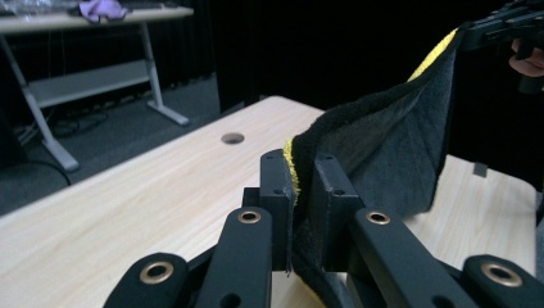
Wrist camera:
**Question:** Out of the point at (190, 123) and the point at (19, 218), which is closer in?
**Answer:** the point at (19, 218)

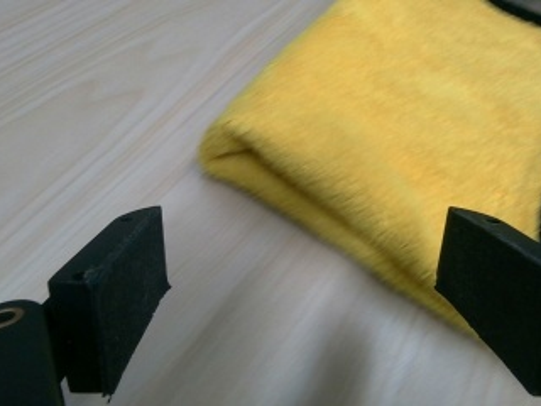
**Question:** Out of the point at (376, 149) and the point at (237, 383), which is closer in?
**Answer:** the point at (237, 383)

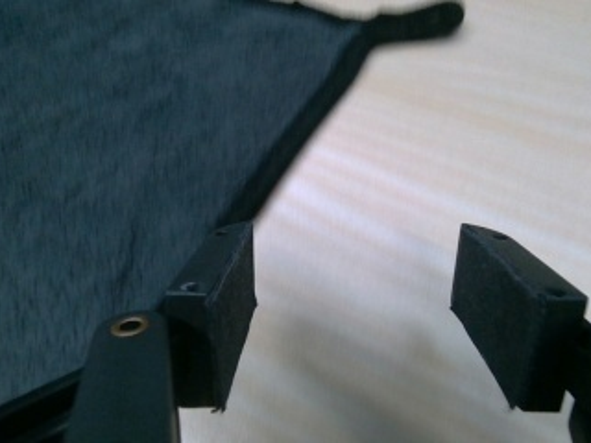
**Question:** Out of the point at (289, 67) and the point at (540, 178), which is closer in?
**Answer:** the point at (540, 178)

